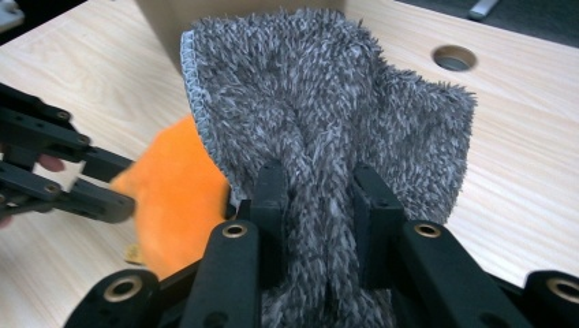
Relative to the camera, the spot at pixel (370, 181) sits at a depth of 8.7 cm.
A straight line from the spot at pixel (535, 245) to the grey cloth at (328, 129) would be 22.9 cm long.
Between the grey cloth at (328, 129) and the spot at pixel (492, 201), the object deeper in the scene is the spot at pixel (492, 201).
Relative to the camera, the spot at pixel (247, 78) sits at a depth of 10.9 cm.
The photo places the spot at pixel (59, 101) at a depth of 35.3 cm.
